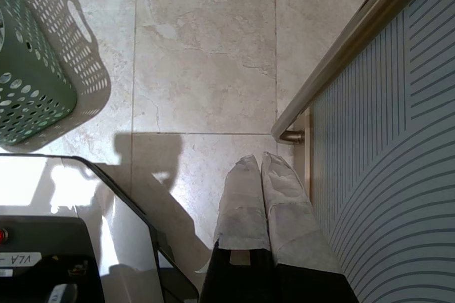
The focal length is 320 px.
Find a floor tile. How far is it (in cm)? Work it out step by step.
Pixel: (206, 38)
Endpoints: (135, 65), (274, 65)
Size in pixels = 274 - 135 = 139 px
Physical size: about 32.1 cm
Distance = focal length * physical size / size in pixels = 320 * 32.1 / 139 = 73.9 cm
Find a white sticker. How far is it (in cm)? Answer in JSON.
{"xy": [5, 258], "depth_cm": 46.3}
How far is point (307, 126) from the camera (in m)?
0.637
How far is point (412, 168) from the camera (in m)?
0.297
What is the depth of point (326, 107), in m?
0.540
